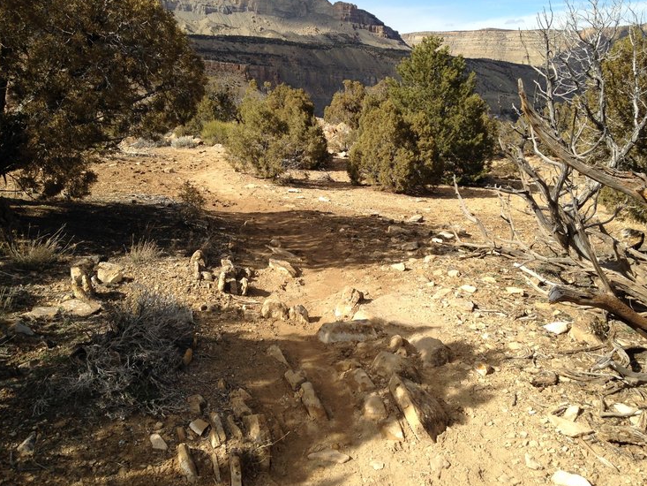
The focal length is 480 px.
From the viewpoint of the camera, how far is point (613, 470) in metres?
3.05

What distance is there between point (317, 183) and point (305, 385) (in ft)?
33.3

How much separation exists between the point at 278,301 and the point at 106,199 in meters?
4.95

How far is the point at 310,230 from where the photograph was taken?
8472 mm

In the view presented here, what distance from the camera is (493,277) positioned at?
235 inches

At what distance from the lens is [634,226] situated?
32.0 ft

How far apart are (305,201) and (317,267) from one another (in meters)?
4.56

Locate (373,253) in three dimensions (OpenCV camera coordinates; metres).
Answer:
(0.75, 0.15, 7.09)

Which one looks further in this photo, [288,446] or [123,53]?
[123,53]

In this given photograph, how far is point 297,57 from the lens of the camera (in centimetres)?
7817

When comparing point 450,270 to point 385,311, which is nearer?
point 385,311

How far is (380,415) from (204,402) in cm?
130

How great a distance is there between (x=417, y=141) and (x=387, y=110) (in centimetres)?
125

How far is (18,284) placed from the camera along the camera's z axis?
4.61 m

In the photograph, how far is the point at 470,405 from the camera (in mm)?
3697

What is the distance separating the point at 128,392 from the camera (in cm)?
338

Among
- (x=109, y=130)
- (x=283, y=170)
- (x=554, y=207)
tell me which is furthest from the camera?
(x=283, y=170)

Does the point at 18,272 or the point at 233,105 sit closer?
the point at 18,272

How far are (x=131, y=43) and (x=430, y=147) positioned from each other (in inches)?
329

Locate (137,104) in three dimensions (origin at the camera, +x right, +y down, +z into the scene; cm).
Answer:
(-272, -202, 700)

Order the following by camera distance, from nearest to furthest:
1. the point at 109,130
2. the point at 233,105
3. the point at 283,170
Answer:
the point at 109,130 → the point at 283,170 → the point at 233,105

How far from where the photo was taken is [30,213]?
6700 millimetres

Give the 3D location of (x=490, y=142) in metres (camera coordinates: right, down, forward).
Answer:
(5.23, -3.14, 14.80)
